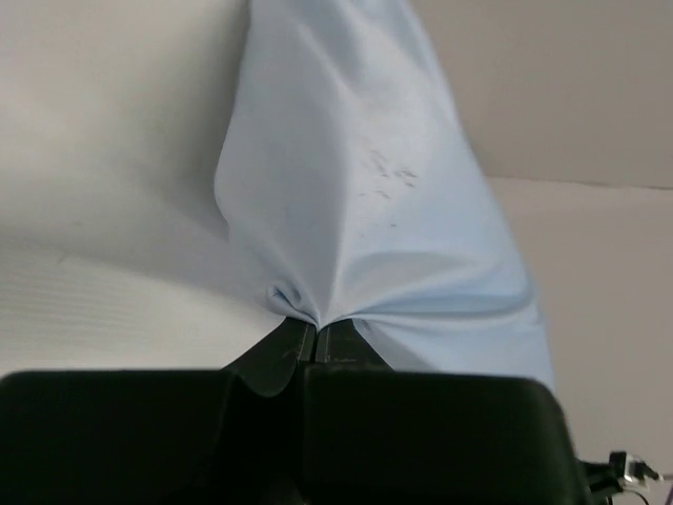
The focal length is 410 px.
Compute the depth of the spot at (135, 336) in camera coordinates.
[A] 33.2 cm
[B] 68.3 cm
[A]
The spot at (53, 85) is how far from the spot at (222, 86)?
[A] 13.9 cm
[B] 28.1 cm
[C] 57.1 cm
[A]
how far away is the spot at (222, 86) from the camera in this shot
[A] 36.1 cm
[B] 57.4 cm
[A]
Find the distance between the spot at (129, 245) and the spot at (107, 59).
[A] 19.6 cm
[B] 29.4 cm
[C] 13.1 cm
[C]
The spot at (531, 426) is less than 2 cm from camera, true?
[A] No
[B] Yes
[A]
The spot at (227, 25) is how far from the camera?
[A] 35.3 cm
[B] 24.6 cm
[A]
